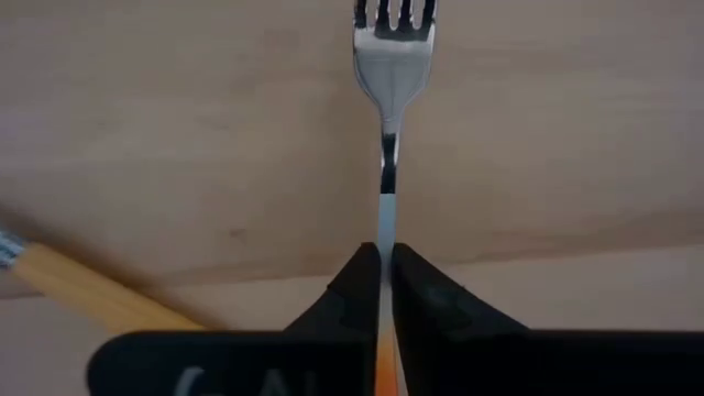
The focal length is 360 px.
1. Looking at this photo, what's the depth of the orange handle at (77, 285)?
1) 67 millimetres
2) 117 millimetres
2) 117 millimetres
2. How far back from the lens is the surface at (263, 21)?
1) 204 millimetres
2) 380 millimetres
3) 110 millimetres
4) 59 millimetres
3) 110 millimetres
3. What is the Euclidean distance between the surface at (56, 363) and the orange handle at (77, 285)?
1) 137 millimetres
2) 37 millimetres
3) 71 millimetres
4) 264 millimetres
2) 37 millimetres
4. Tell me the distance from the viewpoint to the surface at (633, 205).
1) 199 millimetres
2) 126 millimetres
2) 126 millimetres
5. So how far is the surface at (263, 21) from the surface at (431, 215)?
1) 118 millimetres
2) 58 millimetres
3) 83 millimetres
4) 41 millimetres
3) 83 millimetres
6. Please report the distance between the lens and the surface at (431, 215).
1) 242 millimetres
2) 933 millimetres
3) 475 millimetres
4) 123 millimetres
4) 123 millimetres
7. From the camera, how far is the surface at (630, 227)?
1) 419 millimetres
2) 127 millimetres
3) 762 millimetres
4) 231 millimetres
2) 127 millimetres
